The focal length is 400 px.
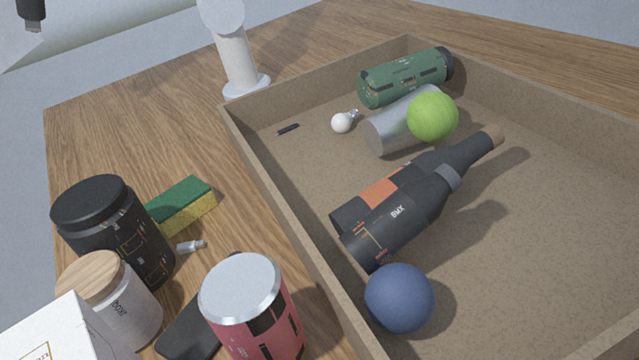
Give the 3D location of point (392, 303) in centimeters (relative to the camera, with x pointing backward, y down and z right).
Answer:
(-35.8, 10.9, 6.5)

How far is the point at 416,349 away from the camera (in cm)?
38.1

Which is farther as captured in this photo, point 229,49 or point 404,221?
point 229,49

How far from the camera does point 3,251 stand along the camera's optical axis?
68.65 inches

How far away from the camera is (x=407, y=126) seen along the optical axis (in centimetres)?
56.5

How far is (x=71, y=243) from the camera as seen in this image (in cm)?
42.9

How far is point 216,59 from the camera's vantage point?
1.09 meters

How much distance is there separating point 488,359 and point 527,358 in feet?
0.11

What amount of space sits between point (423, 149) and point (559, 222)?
212mm

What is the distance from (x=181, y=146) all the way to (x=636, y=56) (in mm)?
831

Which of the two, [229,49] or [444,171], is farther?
[229,49]

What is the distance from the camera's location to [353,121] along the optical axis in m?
0.71

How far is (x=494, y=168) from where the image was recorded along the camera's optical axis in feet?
1.80

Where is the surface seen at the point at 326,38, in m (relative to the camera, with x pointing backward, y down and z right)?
(-1.047, -0.366, 0.019)

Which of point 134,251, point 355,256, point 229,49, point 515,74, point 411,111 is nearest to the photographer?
point 355,256

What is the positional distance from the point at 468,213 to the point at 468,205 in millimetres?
15

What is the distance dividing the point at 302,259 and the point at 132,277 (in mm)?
183

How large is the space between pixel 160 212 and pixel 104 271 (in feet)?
0.56

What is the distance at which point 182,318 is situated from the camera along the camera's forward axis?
0.45 m

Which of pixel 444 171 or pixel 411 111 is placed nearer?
pixel 444 171

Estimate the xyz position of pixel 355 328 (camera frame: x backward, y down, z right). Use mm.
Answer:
(-331, 122, 30)

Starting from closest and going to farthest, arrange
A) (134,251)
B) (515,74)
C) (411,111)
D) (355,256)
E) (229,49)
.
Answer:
1. (355,256)
2. (134,251)
3. (411,111)
4. (515,74)
5. (229,49)

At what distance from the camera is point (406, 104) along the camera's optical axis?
1.882 ft
